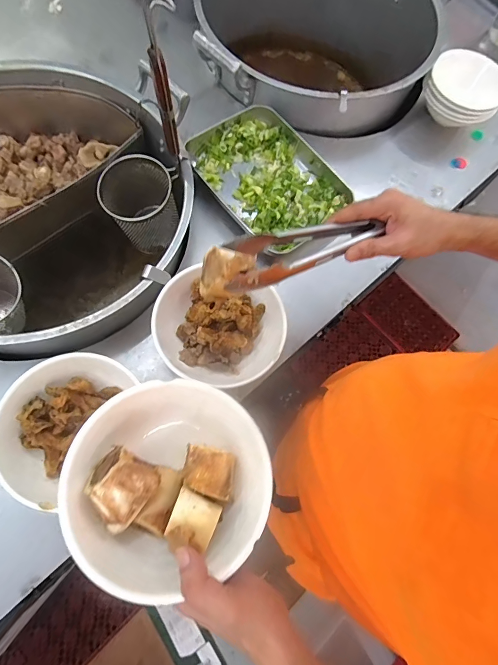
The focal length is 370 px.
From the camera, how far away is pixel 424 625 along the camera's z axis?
201 millimetres

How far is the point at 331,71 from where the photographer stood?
97.1 cm

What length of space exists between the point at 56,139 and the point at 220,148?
1.034 ft

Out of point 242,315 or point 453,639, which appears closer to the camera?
point 453,639

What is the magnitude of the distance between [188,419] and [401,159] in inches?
25.34

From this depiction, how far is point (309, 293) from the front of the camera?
2.017ft

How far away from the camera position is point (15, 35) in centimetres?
71.3

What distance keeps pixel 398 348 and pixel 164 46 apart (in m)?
1.278

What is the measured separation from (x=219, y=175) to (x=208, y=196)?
5.1 centimetres

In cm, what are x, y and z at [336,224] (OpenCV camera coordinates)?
(10.2, -12.6, 43.5)

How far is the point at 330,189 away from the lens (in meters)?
0.632

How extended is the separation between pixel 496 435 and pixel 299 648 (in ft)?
0.805

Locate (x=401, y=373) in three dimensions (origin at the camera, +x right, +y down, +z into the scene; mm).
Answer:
(147, 40, 362)

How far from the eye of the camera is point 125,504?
318 mm

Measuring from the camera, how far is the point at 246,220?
24.55 inches

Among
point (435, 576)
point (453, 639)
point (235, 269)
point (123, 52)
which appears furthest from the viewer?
point (123, 52)

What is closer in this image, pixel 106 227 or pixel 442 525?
pixel 442 525

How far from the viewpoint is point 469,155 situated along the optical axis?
0.742 metres

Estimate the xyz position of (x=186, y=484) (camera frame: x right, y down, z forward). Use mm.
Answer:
(-58, 140, 339)

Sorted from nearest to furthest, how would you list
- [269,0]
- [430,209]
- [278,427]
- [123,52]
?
[430,209] < [123,52] < [269,0] < [278,427]

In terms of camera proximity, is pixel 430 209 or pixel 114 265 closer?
pixel 430 209

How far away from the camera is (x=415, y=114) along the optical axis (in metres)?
0.744

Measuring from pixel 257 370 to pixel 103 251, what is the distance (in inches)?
18.04
